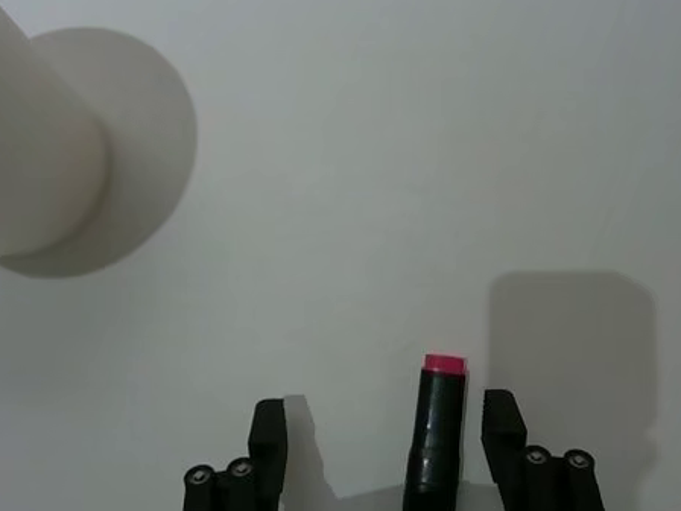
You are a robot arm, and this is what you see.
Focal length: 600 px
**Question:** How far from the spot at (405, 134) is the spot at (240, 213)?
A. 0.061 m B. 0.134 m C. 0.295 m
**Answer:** A

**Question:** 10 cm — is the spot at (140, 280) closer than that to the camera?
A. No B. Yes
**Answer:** A

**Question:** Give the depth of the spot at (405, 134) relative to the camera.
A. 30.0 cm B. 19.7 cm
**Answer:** B

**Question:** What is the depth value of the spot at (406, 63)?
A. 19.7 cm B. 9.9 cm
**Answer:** A

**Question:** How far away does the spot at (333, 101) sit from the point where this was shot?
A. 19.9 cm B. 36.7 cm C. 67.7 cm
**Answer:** A

